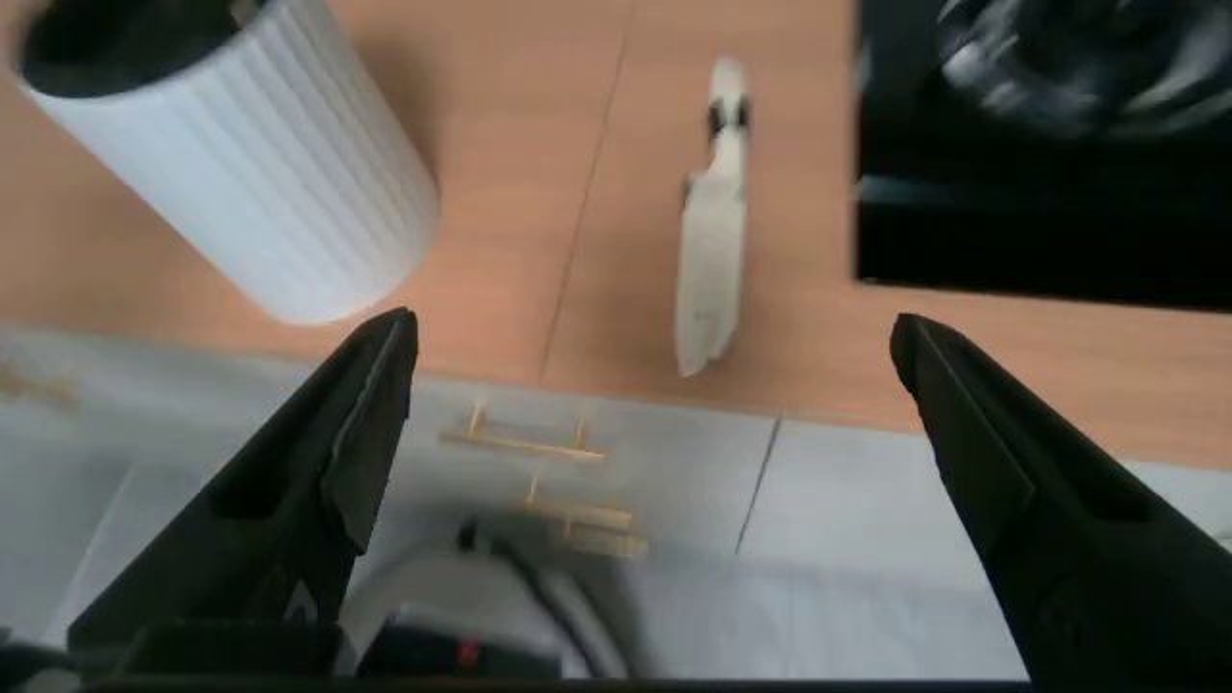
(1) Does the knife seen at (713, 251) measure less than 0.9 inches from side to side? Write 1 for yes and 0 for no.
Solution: 0
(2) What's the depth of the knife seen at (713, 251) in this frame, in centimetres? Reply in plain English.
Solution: From the viewpoint of this photo, the knife seen at (713, 251) is 42.3 centimetres away.
